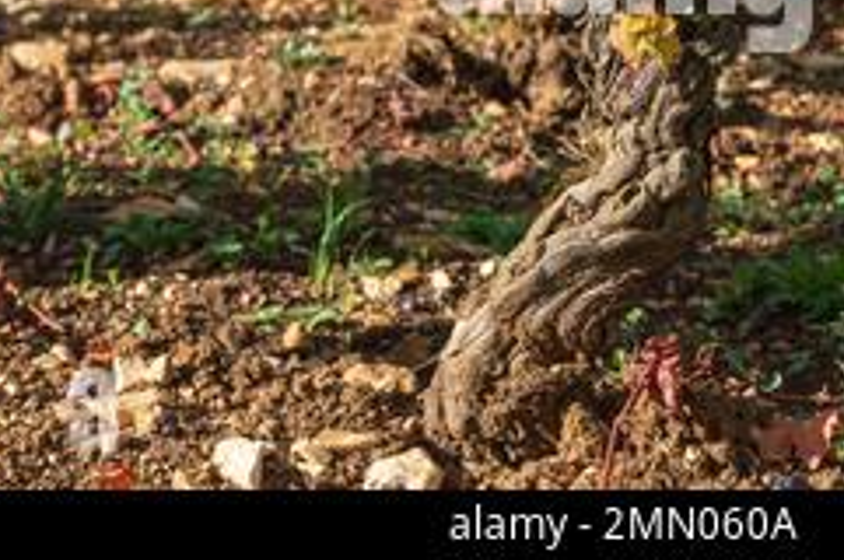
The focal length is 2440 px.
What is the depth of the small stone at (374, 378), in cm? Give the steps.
Edge pixels: (342, 373), (416, 382)
Actual size ≈ 11.1 cm
Size in pixels = √((416 - 342)² + (382 - 373)²) = 75 px
Distance = focal length · actual size / size in pixels = 2440 · 11.1 / 75 = 361.1 cm
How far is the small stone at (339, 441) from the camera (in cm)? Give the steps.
Edge pixels: (309, 439), (375, 442)
Actual size ≈ 9.1 cm
Size in pixels = √((375 - 309)² + (442 - 439)²) = 66 px
Distance = focal length · actual size / size in pixels = 2440 · 9.1 / 66 = 336.4 cm
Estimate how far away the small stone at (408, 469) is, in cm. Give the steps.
Edge pixels: (363, 473), (445, 473)
Actual size ≈ 10.8 cm
Size in pixels = 445 - 363 = 82 px
Distance = focal length · actual size / size in pixels = 2440 · 10.8 / 82 = 321.4 cm
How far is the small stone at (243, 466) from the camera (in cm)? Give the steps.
Edge pixels: (211, 452), (269, 452)
Actual size ≈ 7.8 cm
Size in pixels = 269 - 211 = 58 px
Distance = focal length · actual size / size in pixels = 2440 · 7.8 / 58 = 328.1 cm
